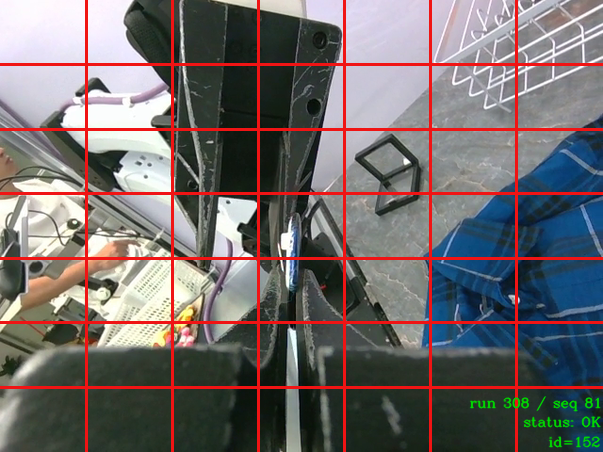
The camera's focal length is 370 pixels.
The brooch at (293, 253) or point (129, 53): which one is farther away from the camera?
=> point (129, 53)
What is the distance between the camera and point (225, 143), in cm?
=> 20.5
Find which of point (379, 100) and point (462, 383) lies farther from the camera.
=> point (379, 100)
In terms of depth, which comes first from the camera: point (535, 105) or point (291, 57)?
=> point (291, 57)
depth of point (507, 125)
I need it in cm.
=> 46.8
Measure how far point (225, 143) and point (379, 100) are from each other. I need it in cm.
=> 63.7
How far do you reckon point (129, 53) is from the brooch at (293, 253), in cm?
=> 68.7
